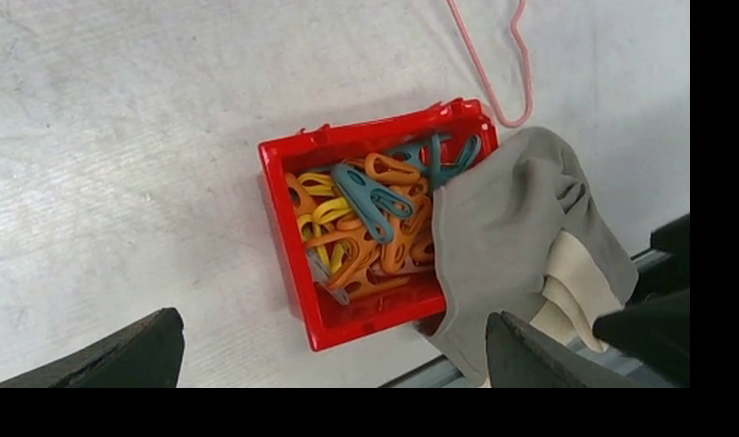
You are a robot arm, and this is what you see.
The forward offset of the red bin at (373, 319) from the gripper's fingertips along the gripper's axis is 3.9 inches.
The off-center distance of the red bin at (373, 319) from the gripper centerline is 0.5 inches to the right.
